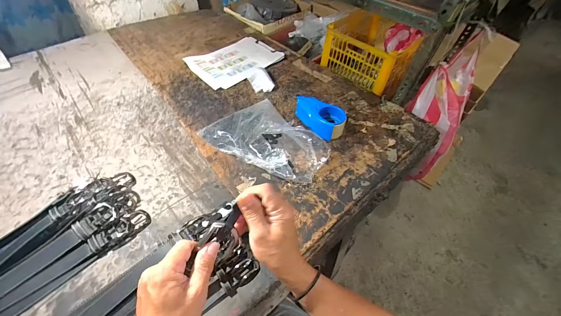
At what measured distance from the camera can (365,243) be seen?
1.258 m

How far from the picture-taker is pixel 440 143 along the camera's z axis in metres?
0.809

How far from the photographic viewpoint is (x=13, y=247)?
470mm

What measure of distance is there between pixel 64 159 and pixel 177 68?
45.3 cm

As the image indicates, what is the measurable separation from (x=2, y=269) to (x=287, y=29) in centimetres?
118.7

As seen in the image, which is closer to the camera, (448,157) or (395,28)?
(395,28)

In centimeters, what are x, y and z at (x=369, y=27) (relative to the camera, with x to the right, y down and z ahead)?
(37.8, -55.3, 106.7)

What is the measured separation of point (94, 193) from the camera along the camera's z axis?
547 millimetres

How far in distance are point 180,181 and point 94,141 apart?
0.287 m

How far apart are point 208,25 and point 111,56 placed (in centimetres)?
39.4

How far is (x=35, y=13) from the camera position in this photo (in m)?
1.485

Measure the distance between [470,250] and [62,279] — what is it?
1.634 m

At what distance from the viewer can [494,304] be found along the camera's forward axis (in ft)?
3.656

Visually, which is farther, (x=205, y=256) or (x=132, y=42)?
(x=132, y=42)

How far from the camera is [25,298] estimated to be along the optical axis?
45.0 centimetres

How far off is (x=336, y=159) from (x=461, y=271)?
1076mm

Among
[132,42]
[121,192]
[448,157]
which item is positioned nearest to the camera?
[121,192]

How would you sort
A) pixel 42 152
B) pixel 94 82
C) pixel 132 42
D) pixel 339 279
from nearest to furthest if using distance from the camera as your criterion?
pixel 42 152
pixel 94 82
pixel 132 42
pixel 339 279

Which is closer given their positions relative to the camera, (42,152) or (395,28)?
(42,152)

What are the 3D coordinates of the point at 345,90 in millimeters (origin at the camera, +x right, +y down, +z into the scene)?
(211, -217, 815)

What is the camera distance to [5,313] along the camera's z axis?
17.21 inches

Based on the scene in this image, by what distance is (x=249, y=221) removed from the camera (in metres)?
0.315

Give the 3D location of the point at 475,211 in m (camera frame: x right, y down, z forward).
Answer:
(1.054, 0.290, 1.360)
